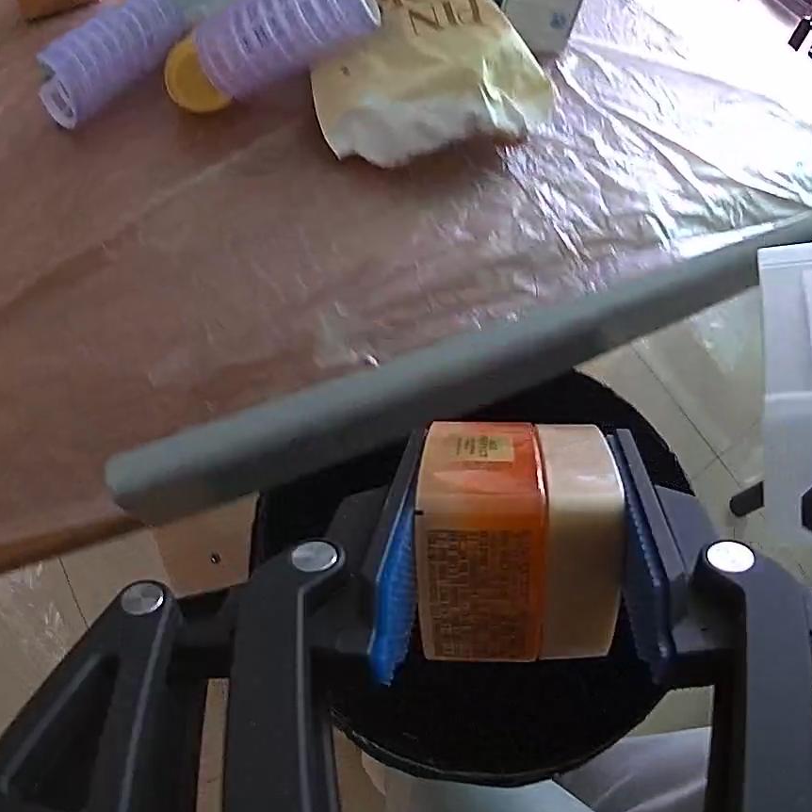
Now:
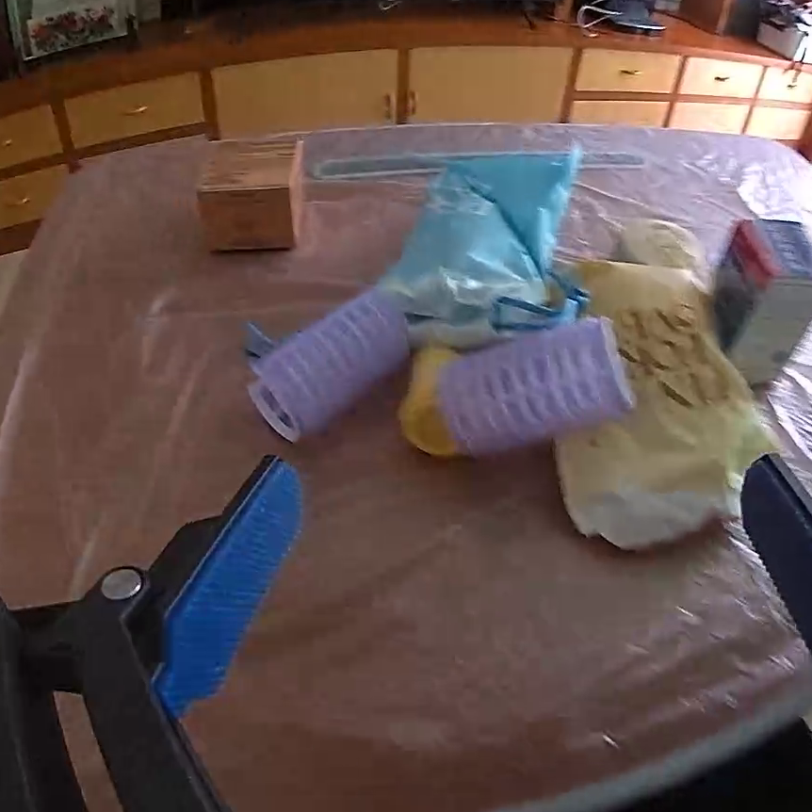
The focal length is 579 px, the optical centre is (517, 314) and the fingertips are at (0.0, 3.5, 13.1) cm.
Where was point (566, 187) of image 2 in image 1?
out of view
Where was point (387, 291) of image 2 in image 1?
out of view
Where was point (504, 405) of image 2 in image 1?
[251, 32]
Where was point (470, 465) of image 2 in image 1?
[238, 115]
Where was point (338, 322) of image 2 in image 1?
[118, 13]
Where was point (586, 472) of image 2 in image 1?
[339, 96]
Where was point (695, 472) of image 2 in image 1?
[446, 79]
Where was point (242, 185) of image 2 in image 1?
out of view
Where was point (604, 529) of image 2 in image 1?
[361, 148]
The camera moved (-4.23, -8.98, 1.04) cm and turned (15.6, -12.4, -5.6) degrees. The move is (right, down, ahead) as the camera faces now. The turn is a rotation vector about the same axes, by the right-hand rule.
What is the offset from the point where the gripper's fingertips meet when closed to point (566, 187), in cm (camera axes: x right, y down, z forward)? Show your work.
In image 1: out of view, so can't triangulate
Depth by eye ≈ 30.6 cm
Right of the camera = (x - centre x) · depth / focal length = (566 - 517) · 30.6 / 579 = 2.6 cm
Down from the camera = (y - centre y) · depth / focal length = (187 - 314) · 30.6 / 579 = -6.7 cm
From the fingertips = (right, down, depth) - fingertips = (2.6, -6.7, 30.6) - (0.0, 3.5, 13.1) = (2.6, -10.2, 17.5) cm
Between the fingers? no
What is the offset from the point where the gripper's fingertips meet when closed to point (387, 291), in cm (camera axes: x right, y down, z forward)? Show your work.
In image 1: out of view, so can't triangulate
Depth by eye ≈ 24.7 cm
Right of the camera = (x - centre x) · depth / focal length = (387 - 517) · 24.7 / 579 = -5.5 cm
Down from the camera = (y - centre y) · depth / focal length = (291 - 314) · 24.7 / 579 = -1.0 cm
From the fingertips = (right, down, depth) - fingertips = (-5.5, -1.0, 24.7) - (0.0, 3.5, 13.1) = (-5.5, -4.5, 11.6) cm
Between the fingers? no
